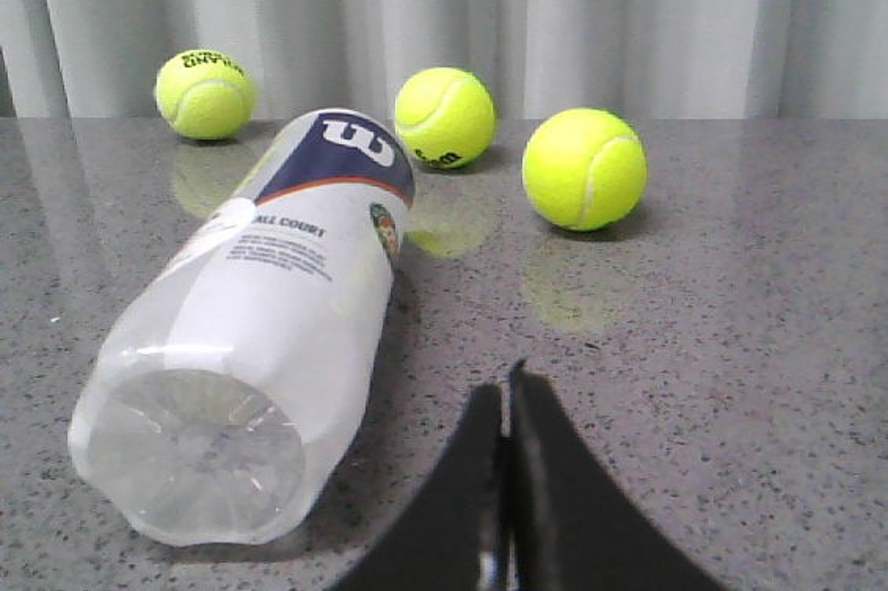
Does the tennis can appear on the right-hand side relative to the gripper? no
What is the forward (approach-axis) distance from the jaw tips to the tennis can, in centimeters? 8.3 cm
